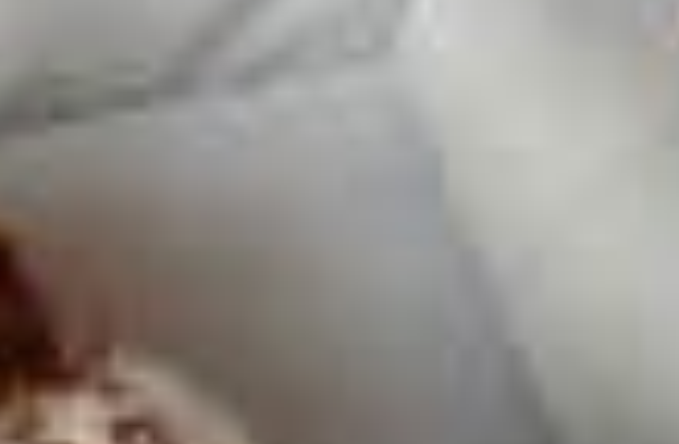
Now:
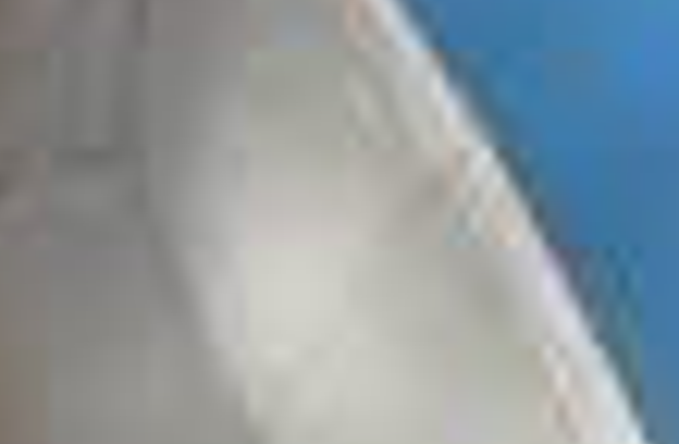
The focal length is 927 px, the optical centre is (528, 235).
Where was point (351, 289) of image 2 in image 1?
[620, 168]
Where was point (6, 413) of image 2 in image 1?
[284, 261]
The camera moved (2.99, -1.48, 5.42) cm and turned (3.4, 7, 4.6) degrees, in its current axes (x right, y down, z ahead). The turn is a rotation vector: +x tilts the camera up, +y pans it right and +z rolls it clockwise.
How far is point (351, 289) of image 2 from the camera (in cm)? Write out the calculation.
In image 1: (620, 168)
Lens distortion: small
Without the rotation = (620, 168) rotated by (-3.4, -7, -4.6) degrees = (503, 221)
Disparity in x = 503 - 351 = 152 px
Pixels from centre = 503 - 528 = -25 px
Depth = (focal length * move right - pixels from centre * move ahead) / disparity = (927 * 2.99 - (-25) * 5.42) / 152 = (2771.73 - (-135.5)) / 152 = 2907.23 / 152 = 19.1 cm
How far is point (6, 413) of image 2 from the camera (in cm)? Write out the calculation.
In image 1: (284, 261)
Lens distortion: too large to triangulate
Estimated depth ~ 23.6 cm
